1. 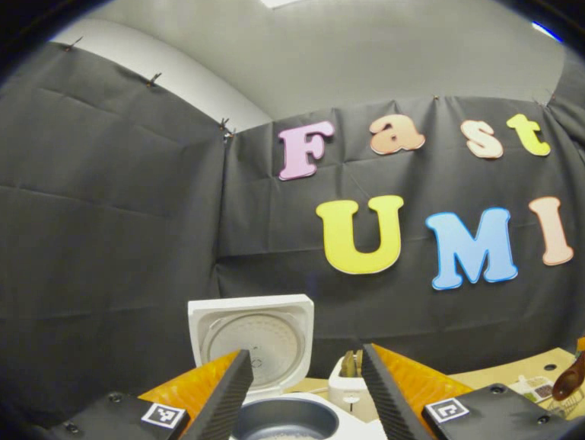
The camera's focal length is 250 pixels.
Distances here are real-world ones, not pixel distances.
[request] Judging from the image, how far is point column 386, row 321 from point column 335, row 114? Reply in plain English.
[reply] Looks like 1.18 m.
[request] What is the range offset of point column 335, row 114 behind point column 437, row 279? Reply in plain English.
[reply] It's 0.47 m deeper.
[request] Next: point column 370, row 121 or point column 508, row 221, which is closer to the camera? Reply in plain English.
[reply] Point column 508, row 221 sits closer.
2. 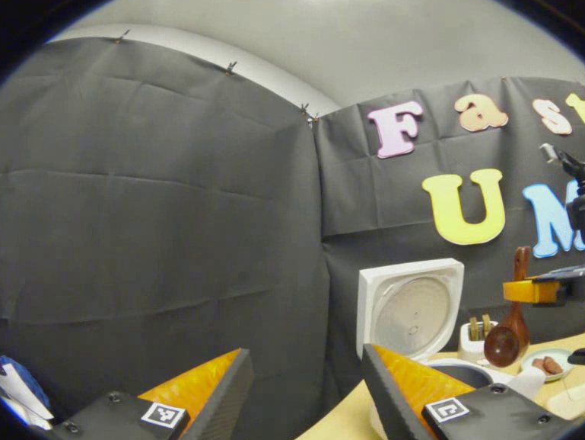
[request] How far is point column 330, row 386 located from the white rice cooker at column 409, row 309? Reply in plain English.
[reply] 0.96 m or so.
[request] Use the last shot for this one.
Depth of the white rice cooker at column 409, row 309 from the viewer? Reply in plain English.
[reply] That's 0.44 m.
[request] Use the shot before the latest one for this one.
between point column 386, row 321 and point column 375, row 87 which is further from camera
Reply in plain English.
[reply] It's point column 375, row 87.
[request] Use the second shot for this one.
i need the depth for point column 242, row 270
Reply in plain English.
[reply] 0.85 m.
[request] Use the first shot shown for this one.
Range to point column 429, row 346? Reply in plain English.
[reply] It's 0.68 m away.
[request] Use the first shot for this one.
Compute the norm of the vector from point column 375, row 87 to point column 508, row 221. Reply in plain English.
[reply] It's about 2.20 m.
